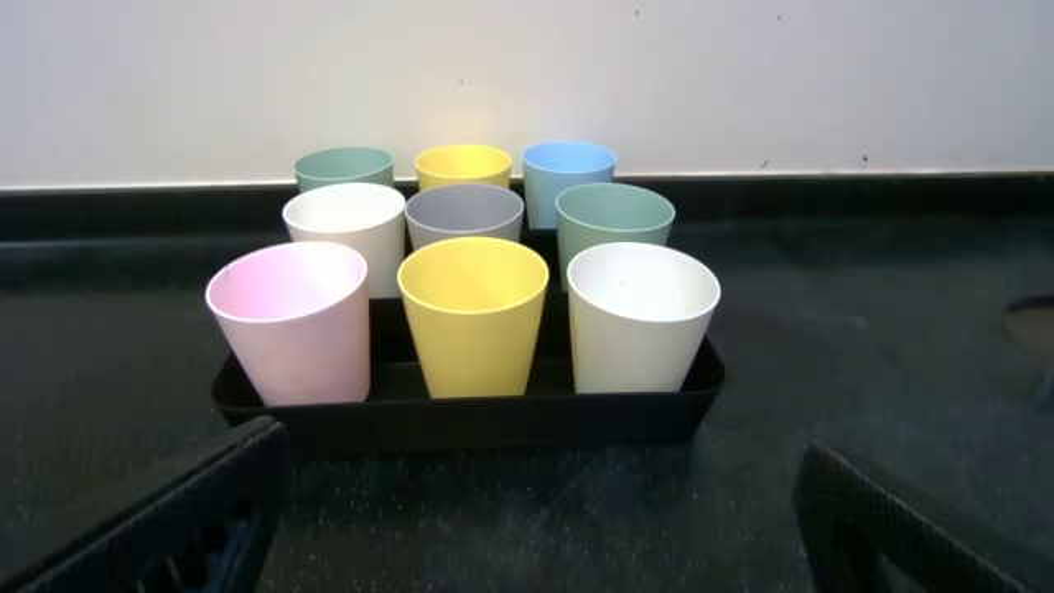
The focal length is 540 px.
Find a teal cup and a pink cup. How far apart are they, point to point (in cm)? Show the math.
Teal cup: at (610, 213), depth ≈ 36.1 cm
Pink cup: at (287, 297), depth ≈ 29.5 cm
Difference in the image plane ≈ 19.9 cm
Depth difference = 36.1 - 29.5 = 6.6 cm
Total distance = √(difference in the image plane² + depth difference²) = √(19.9² + 6.6²) = 21.0 cm
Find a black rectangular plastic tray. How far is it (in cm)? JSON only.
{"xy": [404, 420], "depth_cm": 26.3}
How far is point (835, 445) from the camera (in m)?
0.286
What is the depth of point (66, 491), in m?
0.259
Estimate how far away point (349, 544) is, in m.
0.236
